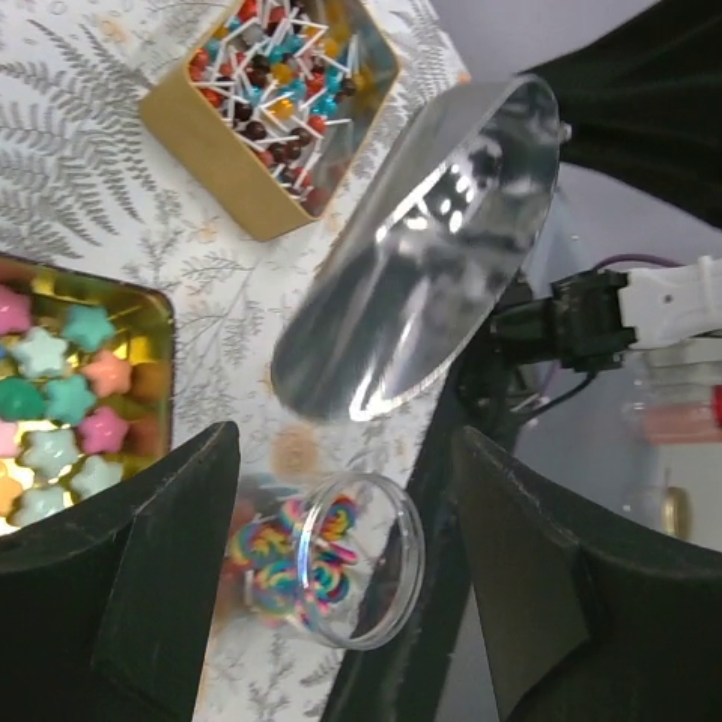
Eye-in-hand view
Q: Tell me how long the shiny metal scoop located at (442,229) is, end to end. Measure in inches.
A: That's around 4.2 in.
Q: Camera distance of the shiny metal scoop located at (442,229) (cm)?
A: The camera is 16.3 cm from the shiny metal scoop located at (442,229).
